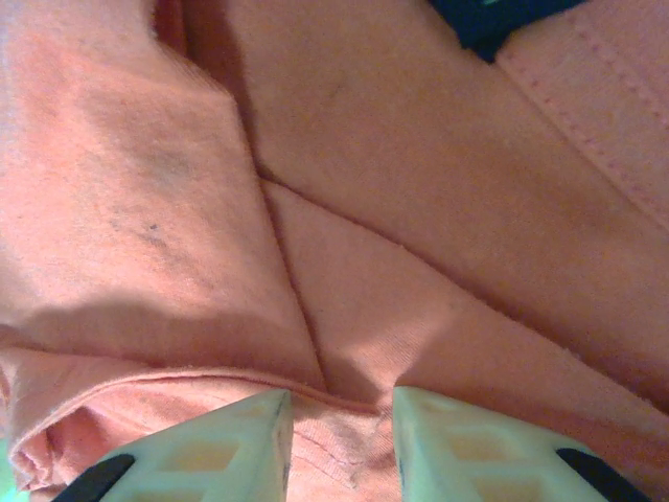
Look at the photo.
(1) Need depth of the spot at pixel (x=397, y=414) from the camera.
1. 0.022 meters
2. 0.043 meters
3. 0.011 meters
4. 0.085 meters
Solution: 4. 0.085 meters
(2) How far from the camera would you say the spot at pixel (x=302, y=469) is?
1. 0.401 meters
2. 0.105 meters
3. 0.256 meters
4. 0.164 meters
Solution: 2. 0.105 meters
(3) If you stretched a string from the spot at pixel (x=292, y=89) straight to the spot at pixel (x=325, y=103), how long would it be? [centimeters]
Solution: 0.8 centimeters.
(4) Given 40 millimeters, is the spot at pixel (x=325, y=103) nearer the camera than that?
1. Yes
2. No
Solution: 2. No
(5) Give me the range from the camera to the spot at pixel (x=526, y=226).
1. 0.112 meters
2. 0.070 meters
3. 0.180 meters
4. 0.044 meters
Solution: 2. 0.070 meters
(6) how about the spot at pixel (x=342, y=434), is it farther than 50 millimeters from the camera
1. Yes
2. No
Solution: 1. Yes
